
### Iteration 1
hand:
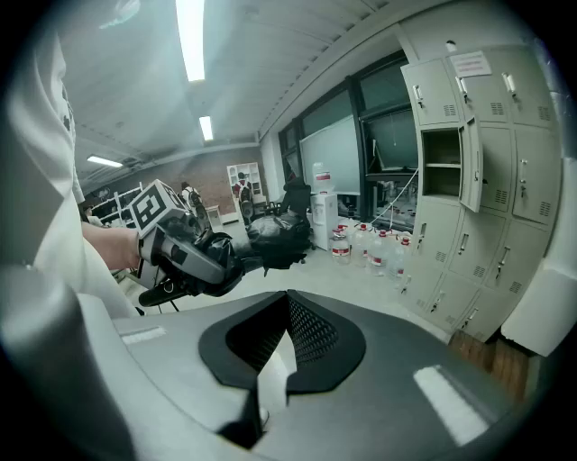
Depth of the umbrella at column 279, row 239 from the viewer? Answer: 0.6 feet
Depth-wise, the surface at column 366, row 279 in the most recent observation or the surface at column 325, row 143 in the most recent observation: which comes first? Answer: the surface at column 366, row 279 in the most recent observation

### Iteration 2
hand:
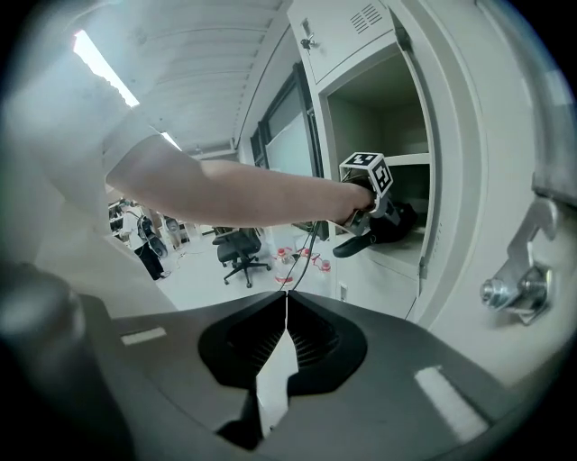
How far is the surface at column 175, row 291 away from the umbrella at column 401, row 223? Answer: 8.4 feet
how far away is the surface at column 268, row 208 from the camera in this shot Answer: 0.6 feet
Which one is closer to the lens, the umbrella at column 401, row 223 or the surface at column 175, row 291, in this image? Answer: the umbrella at column 401, row 223
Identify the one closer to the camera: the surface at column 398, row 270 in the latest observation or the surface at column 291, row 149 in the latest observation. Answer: the surface at column 398, row 270 in the latest observation
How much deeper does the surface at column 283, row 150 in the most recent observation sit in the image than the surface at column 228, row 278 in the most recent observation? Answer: 1.0 feet
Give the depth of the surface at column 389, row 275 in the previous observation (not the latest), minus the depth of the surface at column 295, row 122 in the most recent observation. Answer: -1.3 feet
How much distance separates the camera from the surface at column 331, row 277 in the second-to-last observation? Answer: 4.9 feet
